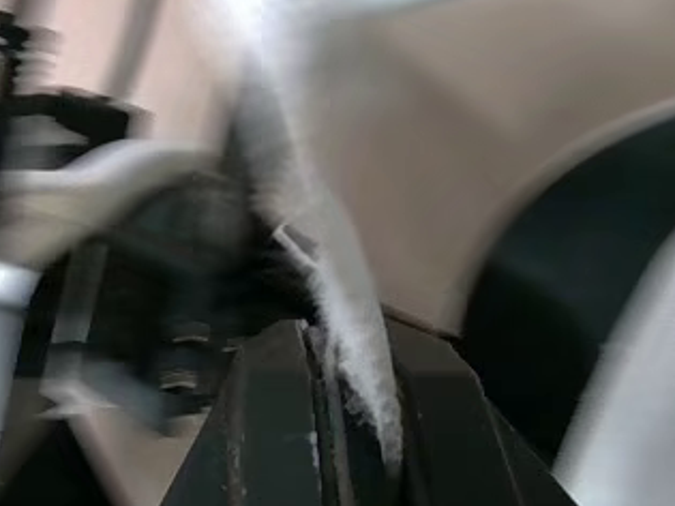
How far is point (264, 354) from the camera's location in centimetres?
7.4

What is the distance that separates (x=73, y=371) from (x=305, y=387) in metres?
0.112

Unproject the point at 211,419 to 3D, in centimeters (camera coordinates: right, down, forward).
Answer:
(-1.1, 1.4, 6.9)

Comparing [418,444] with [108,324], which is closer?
[418,444]

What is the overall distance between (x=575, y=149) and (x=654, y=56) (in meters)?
0.026

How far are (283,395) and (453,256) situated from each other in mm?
153

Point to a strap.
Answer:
[296,176]

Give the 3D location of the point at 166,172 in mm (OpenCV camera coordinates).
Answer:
(-39, -18, 187)

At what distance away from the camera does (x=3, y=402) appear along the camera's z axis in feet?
0.398

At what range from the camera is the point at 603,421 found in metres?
0.180

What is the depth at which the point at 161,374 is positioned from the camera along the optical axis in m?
0.165

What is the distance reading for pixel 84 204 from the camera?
0.552 ft

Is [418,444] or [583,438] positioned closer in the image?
[418,444]

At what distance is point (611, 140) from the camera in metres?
0.183

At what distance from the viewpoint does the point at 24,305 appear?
12.0cm

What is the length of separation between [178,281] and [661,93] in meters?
0.103

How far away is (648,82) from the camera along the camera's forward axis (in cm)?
17.5
